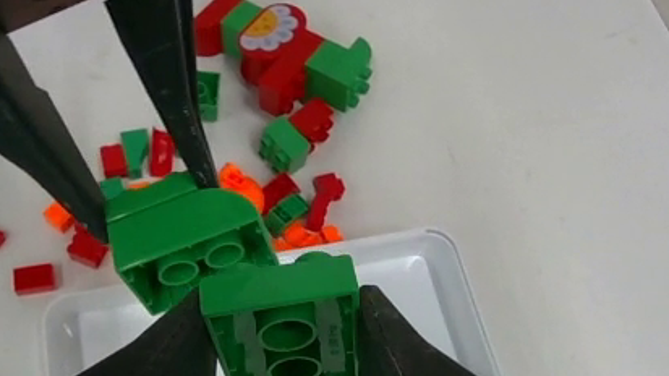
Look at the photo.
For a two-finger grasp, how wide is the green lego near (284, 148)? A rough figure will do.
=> roughly 37mm
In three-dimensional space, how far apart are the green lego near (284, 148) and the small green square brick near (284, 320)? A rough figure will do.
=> roughly 327mm
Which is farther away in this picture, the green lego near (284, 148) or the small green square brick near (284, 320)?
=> the green lego
